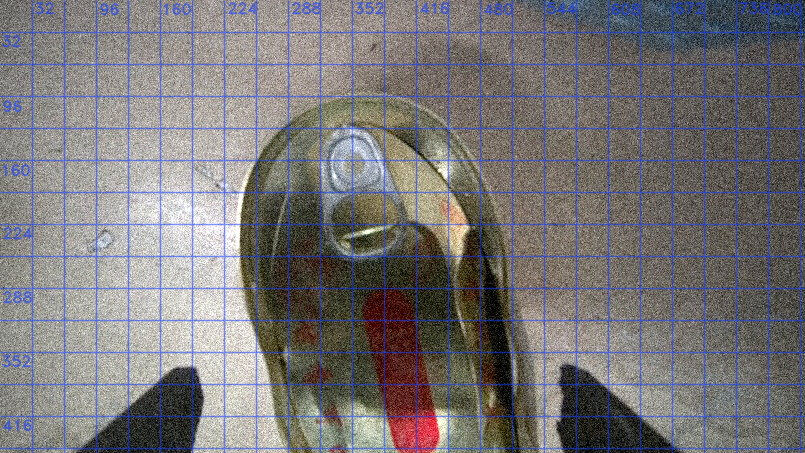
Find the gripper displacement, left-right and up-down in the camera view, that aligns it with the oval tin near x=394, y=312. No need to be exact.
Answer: Right 4 mm, up 13 mm
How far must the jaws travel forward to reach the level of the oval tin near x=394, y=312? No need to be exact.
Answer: 13 mm
